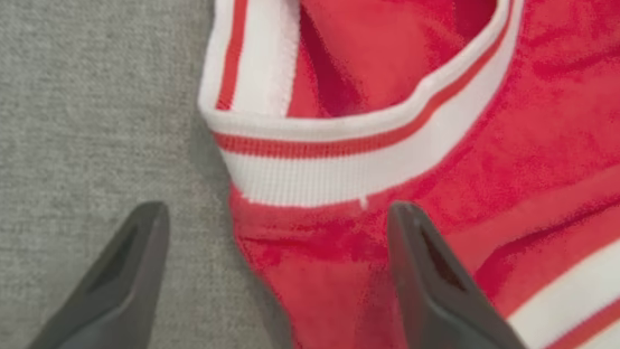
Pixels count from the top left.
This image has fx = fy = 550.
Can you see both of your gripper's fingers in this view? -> Yes, both are visible.
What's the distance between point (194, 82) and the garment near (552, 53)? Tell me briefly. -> The distance from point (194, 82) to the garment near (552, 53) is 9.4cm.
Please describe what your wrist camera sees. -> A red piece of clothing with white ribbed trim and a red stripe lies on a grey, woven-looking surface. It fills most of the right side of the view, with more white and red striping at the lower right. Two dark gripper fingers reach in from the bottom edge.
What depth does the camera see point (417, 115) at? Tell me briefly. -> Measured from the camera, point (417, 115) is 11.9cm away.
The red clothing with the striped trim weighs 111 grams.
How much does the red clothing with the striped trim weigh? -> 111 grams
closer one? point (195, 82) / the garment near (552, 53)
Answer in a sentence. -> Between the garment near (552, 53) and point (195, 82), the nearer to the camera turns out to be point (195, 82).
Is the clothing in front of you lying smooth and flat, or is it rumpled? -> Rumpled, with loose folds.
